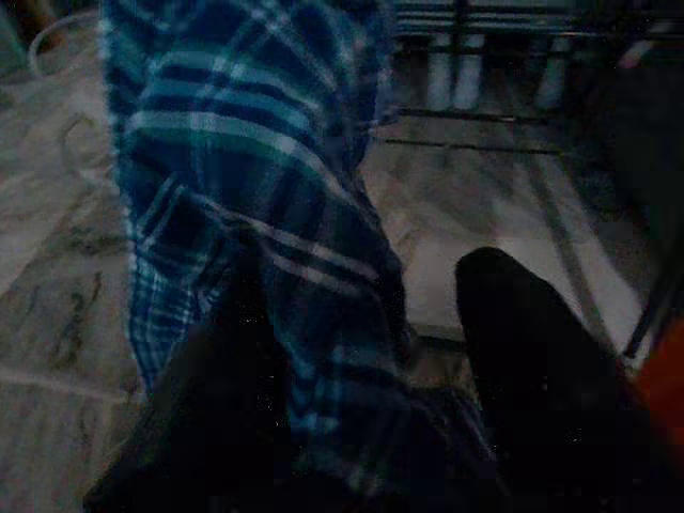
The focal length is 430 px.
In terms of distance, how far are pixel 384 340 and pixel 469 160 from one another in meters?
1.078

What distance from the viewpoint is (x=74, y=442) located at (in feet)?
2.365

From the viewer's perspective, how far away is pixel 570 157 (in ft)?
3.429

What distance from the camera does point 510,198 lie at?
99.0cm

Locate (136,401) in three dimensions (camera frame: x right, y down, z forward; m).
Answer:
(-0.365, 0.264, 0.761)

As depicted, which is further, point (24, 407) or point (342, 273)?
point (24, 407)

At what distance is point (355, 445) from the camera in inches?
2.21

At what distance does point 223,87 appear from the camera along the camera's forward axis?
0.070 meters

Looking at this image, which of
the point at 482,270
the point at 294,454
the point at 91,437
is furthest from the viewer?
the point at 91,437

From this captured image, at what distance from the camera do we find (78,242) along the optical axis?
3.237 feet

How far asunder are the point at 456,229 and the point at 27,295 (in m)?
0.928

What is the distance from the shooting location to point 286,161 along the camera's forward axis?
0.216ft

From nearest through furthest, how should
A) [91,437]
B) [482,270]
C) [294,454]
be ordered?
[294,454], [482,270], [91,437]

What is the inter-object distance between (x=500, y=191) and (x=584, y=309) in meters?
0.324

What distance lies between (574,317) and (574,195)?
3.423ft

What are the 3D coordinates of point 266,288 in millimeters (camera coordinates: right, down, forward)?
(-11, 5, 64)

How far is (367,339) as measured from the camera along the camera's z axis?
2.41 inches

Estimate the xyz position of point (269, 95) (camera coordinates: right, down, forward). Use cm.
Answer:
(-1.2, -2.5, 6.9)

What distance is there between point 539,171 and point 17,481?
1187 mm

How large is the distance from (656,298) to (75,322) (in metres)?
1.033

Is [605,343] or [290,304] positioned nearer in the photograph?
[290,304]

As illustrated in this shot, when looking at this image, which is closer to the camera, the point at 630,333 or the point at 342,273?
the point at 342,273

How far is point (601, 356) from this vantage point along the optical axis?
6.4 centimetres
